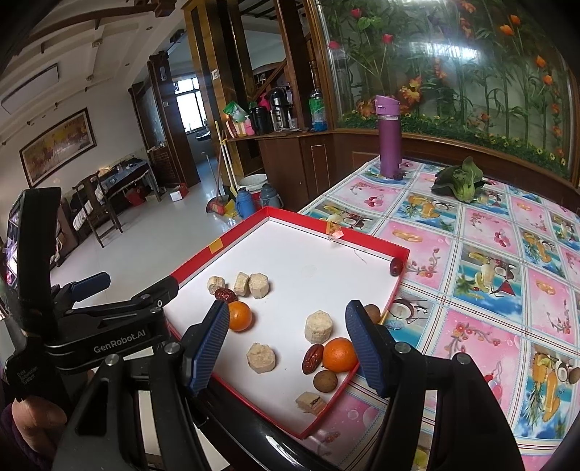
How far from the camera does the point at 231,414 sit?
161mm

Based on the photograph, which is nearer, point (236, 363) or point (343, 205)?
point (236, 363)

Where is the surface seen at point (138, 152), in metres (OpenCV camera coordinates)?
(-3.126, -1.953, 3.622)

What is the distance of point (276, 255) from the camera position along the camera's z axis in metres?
0.336

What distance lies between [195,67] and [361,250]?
8.094ft

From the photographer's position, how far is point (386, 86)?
101.2 cm

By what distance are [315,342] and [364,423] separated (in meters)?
0.098

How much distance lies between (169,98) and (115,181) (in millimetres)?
1534

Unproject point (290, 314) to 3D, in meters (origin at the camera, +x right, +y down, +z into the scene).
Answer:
(0.003, 0.079, 0.248)

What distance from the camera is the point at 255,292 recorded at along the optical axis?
264 mm

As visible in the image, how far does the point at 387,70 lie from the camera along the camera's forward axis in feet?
3.087

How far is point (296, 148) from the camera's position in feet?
4.796

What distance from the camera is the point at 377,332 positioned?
0.282 feet

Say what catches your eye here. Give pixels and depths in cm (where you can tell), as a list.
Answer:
- fruit-patterned tablecloth [489,275]
- purple bottle [389,138]: 47.9 cm
- red-rimmed tray [236,232]: 36.6 cm
- green leafy vegetable [460,181]: 36.5 cm

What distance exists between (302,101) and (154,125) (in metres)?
3.466

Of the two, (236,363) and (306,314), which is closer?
(236,363)

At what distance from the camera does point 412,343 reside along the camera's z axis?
0.639ft

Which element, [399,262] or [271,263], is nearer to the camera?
[399,262]
